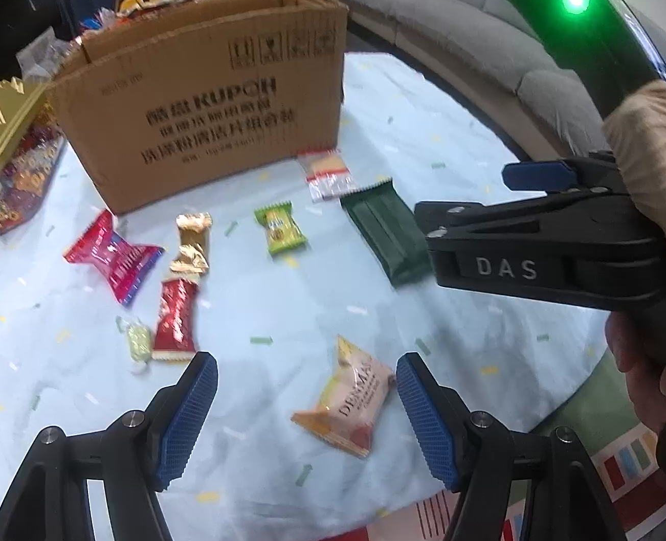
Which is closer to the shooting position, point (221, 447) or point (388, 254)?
point (221, 447)

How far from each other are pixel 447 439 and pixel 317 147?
27.7 centimetres

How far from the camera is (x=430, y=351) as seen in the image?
205 mm

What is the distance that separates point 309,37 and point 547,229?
0.212 meters

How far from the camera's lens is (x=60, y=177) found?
0.275m

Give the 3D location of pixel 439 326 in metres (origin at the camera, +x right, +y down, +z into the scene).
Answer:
(0.076, 0.040, 0.214)

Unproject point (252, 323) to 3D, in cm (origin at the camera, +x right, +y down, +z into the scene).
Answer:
(-5.4, 3.6, 20.7)

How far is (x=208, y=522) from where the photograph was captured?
0.135 m

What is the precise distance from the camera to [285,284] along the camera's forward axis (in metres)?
0.224

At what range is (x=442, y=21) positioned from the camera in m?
0.777

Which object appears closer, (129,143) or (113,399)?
(113,399)

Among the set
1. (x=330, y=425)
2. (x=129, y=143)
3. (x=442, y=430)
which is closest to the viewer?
(x=442, y=430)

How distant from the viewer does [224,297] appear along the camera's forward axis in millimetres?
215

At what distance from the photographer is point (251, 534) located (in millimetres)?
135

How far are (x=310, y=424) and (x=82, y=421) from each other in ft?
0.555

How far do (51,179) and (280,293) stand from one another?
360 mm

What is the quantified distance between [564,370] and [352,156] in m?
0.277

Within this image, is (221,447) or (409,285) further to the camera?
(409,285)

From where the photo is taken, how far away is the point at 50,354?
0.570 ft

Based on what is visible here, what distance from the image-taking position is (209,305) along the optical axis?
0.693ft

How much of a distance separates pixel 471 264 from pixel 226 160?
234mm

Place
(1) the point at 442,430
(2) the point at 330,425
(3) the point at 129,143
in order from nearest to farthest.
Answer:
1. (1) the point at 442,430
2. (2) the point at 330,425
3. (3) the point at 129,143

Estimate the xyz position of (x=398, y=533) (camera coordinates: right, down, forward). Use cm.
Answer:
(6.5, 23.4, 20.5)
